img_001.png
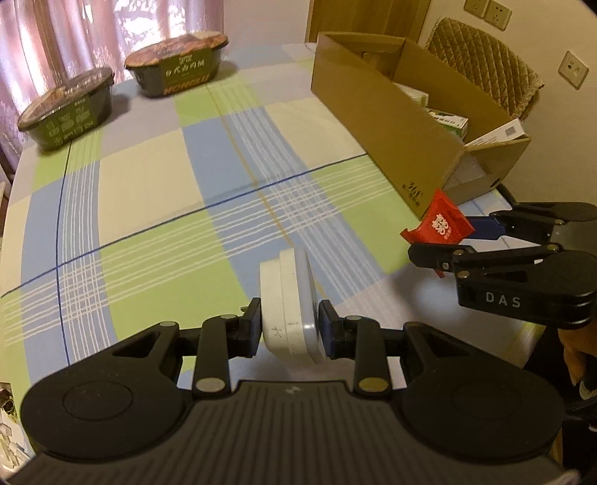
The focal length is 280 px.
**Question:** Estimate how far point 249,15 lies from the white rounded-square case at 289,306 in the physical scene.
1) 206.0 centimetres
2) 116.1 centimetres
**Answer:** 2) 116.1 centimetres

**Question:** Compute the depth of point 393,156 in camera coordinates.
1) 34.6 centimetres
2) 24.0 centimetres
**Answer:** 1) 34.6 centimetres

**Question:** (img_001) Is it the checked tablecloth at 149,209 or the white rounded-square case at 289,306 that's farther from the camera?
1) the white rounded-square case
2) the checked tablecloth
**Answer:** 2) the checked tablecloth

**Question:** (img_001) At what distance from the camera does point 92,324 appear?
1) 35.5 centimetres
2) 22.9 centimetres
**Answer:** 2) 22.9 centimetres

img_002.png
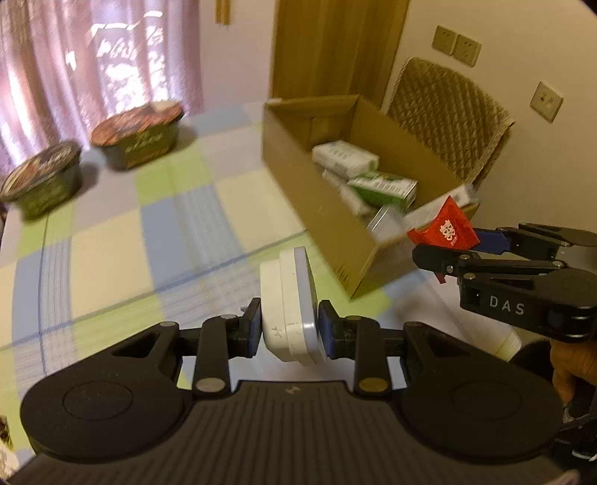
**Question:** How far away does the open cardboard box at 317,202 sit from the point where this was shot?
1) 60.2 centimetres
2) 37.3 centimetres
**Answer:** 2) 37.3 centimetres

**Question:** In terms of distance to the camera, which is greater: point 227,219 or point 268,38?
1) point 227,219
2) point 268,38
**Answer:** 2) point 268,38

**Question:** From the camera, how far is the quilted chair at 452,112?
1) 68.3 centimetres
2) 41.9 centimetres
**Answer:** 1) 68.3 centimetres

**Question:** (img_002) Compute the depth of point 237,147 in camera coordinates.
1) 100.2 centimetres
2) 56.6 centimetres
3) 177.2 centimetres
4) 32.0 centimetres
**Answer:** 2) 56.6 centimetres

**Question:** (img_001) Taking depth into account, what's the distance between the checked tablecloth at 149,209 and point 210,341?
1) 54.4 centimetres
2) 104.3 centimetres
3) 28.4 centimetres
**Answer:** 3) 28.4 centimetres

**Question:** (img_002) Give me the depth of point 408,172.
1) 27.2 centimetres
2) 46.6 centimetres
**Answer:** 2) 46.6 centimetres

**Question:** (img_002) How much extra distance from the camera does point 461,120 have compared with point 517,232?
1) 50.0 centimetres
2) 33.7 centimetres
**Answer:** 1) 50.0 centimetres

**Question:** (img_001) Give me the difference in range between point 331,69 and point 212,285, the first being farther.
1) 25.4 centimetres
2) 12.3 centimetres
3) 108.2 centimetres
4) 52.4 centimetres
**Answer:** 2) 12.3 centimetres

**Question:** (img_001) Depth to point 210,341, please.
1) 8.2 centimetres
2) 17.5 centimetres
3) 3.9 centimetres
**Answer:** 1) 8.2 centimetres

